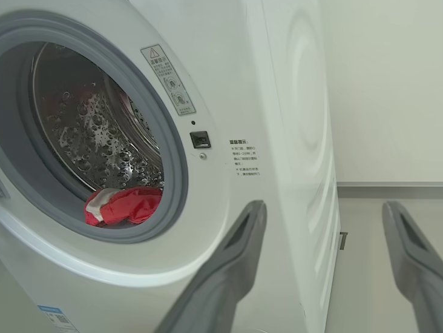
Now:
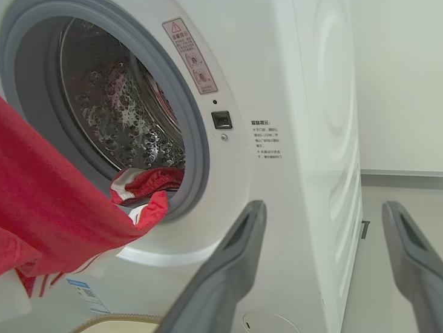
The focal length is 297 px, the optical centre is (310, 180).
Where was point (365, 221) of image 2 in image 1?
[342, 232]
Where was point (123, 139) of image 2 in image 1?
[96, 159]
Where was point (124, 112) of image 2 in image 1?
[97, 132]
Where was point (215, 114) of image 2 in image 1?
[193, 135]
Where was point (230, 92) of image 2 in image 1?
[209, 113]
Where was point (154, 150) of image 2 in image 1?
[128, 169]
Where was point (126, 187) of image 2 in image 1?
[102, 208]
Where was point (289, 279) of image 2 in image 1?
[270, 293]
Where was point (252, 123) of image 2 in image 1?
[230, 142]
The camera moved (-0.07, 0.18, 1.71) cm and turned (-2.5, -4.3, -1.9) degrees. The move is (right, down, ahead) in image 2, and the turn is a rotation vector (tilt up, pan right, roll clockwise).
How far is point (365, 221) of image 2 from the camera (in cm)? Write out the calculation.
Match in image 1: (342, 232)
Lens distortion: small
With the camera's turn undone = (342, 232) rotated by (2.5, 4.3, 1.9) degrees = (363, 221)
Disparity in x = 363 − 365 = -2 px, too small to triangulate
Estimated depth ≈ 86.9 cm
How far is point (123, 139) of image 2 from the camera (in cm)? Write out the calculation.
Match in image 1: (96, 159)
Lens distortion: small
With the camera's turn undone = (96, 159) rotated by (2.5, 4.3, 1.9) degrees = (128, 141)
Disparity in x = 128 − 123 = 5 px, too small to triangulate
Estimated depth ≈ 57.4 cm
